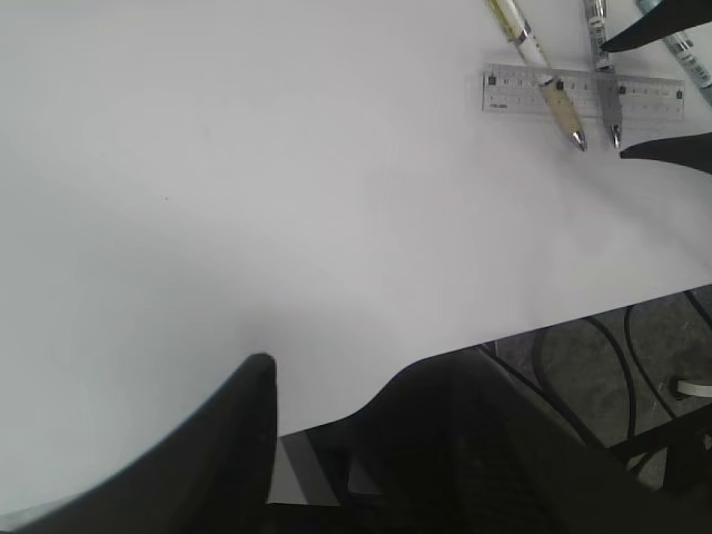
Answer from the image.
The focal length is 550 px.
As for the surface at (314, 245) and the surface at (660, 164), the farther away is the surface at (660, 164).
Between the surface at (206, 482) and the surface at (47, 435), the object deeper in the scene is the surface at (47, 435).
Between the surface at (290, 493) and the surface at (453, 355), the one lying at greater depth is the surface at (290, 493).
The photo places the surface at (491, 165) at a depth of 34 centimeters.
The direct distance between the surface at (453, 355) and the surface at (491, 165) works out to 12 centimeters.
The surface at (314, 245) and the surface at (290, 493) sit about 47 centimeters from each other.
